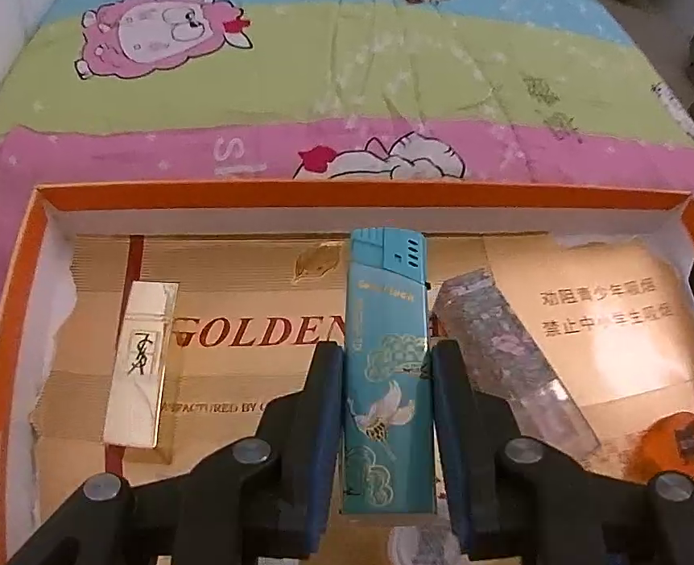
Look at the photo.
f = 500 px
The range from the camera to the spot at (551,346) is 18.7 cm.
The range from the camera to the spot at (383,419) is 11.6 cm.
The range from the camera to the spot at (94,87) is 24.1 cm.
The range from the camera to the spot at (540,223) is 21.0 cm.
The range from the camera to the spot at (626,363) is 18.5 cm.
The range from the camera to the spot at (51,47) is 25.8 cm.
